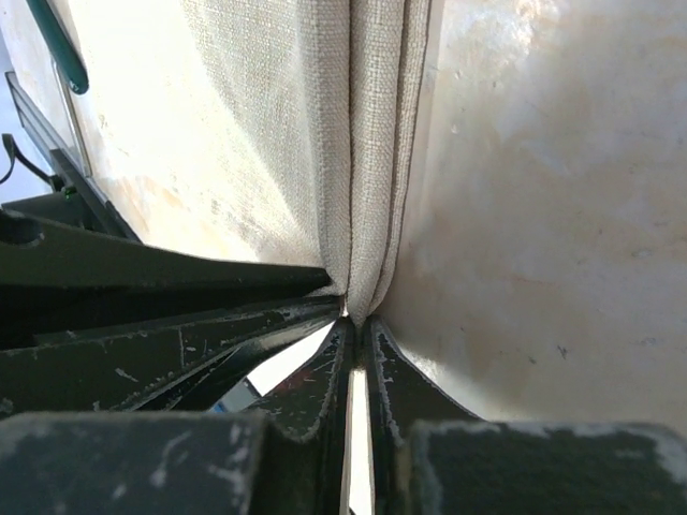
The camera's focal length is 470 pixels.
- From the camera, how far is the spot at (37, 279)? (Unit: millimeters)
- 86 mm
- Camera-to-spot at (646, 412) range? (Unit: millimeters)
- 87 mm
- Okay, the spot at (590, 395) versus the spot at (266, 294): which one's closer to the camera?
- the spot at (590, 395)
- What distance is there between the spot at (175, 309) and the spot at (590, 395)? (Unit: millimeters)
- 96 mm
